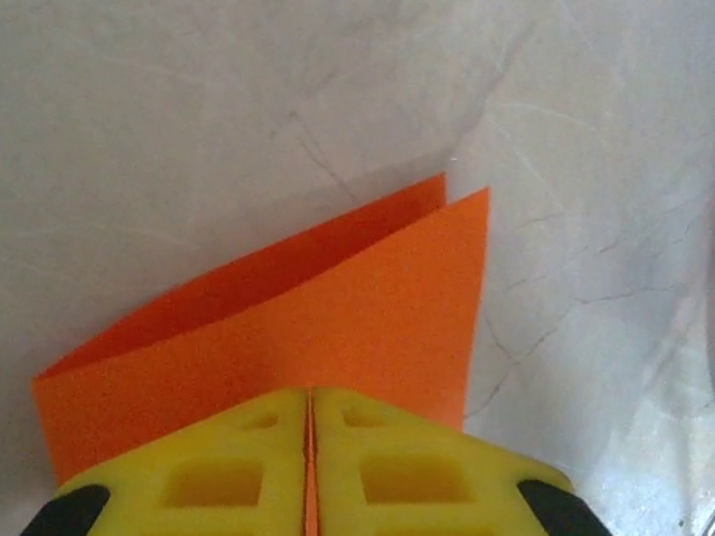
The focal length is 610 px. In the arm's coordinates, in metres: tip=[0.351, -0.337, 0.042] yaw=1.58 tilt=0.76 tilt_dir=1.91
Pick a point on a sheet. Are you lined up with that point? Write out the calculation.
Sheet: pixel (283, 334)
Spot straight below the gripper: (238, 373)
Error right in the picture ≈ 0.010 m
Error up in the picture ≈ 0.004 m
Picture right, in the arm's axes = (cos(yaw), sin(yaw)) = (cos(1.58), sin(1.58)) = (-0.009, 1.000)
Picture up, in the arm's axes = (-sin(yaw), cos(yaw)) = (-1.000, -0.009)
Move = error right × picture right + error up × picture up = 0.010 × (-0.009, 1.000) + 0.004 × (-1.000, -0.009) = (-0.004, 0.010) m
Goal = tip + move = (0.351, -0.337) + (-0.004, 0.010) = (0.347, -0.327) m
Distance to move = √((-0.004)² + 0.010²) = 0.011 m
Lined up (within 0.02 m)? 0.011 < 0.02, so yes
